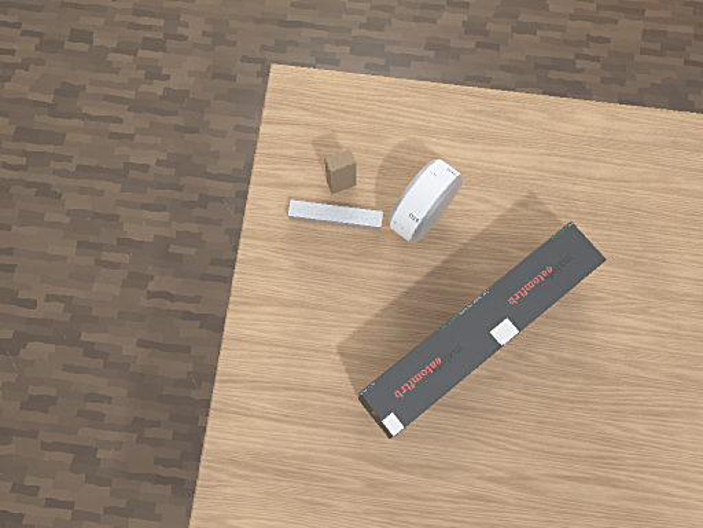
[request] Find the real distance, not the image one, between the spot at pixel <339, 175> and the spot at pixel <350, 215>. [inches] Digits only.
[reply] 1.8
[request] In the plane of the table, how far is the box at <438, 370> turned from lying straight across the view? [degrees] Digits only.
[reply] 39
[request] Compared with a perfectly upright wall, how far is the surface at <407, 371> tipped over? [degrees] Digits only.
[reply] 90
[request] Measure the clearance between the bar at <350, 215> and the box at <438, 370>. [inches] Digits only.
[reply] 4.8
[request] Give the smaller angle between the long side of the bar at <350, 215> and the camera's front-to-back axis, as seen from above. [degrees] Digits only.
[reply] 83
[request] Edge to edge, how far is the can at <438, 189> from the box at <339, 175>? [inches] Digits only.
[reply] 2.3
